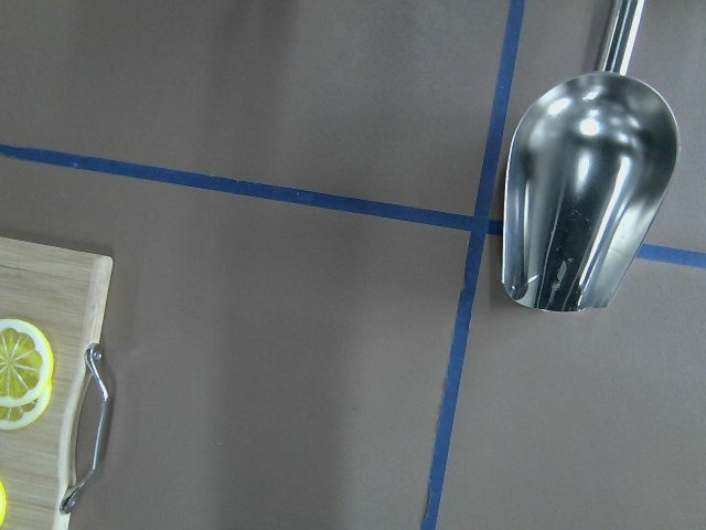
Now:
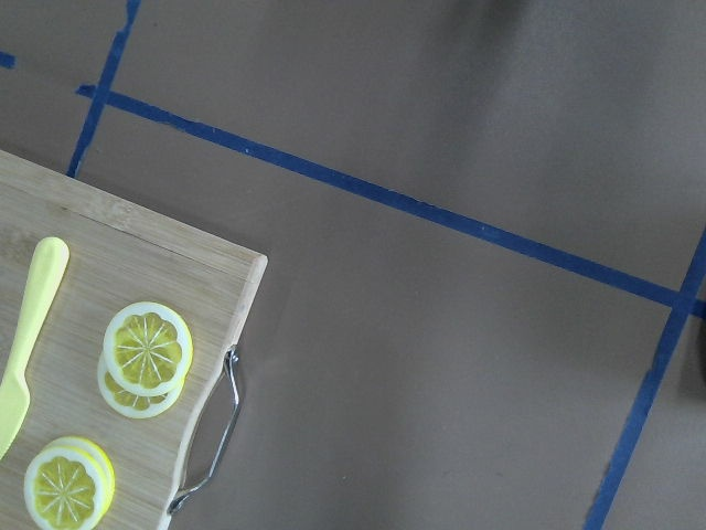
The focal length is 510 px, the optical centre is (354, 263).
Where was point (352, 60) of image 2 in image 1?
[155, 65]
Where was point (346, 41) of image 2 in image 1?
[147, 49]
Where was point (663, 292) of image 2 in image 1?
[461, 219]
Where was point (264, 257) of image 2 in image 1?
[105, 258]
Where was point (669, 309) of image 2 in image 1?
[468, 233]
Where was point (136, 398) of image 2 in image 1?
[9, 410]
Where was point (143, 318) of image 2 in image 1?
[1, 335]
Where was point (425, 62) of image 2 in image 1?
[220, 55]
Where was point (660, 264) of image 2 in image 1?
[453, 195]
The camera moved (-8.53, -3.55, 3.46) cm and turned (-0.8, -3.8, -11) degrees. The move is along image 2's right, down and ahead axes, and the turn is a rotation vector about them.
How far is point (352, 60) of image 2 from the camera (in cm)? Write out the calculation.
Same point in image 1: (155, 65)
Lens distortion: small
With the camera's turn undone = (155, 65) rotated by (0.8, 3.8, 11) degrees = (233, 30)
Shift in x = 233 - 352 = -119 px
Pixels from centre = 233 - 354 = -121 px
Depth = (focal length * move right - pixels from centre * move ahead) / shift = (510 * (-8.53) - (-121) * 3.46) / (-119) = (-4350.3 - (-418.66)) / (-119) = -3931.64 / (-119) = 33.0 cm
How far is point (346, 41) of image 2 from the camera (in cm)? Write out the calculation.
Same point in image 1: (147, 49)
Lens distortion: small
With the camera's turn undone = (147, 49) rotated by (0.8, 3.8, 11) degrees = (228, 13)
Shift in x = 228 - 346 = -118 px
Pixels from centre = 228 - 354 = -126 px
Depth = (focal length * move right - pixels from centre * move ahead) / shift = (510 * (-8.53) - (-126) * 3.46) / (-118) = (-4350.3 - (-435.96)) / (-118) = -3914.34 / (-118) = 33.2 cm
